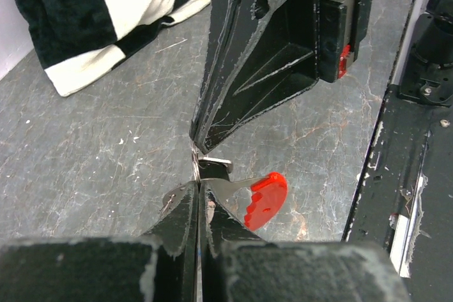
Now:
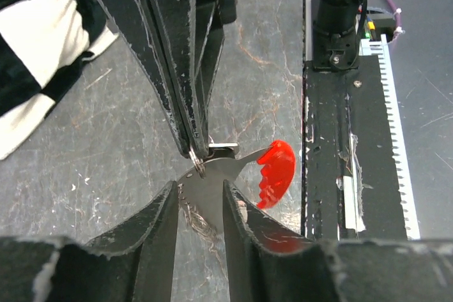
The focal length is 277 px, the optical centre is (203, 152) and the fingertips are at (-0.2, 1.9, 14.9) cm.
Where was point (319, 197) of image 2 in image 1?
[365, 228]
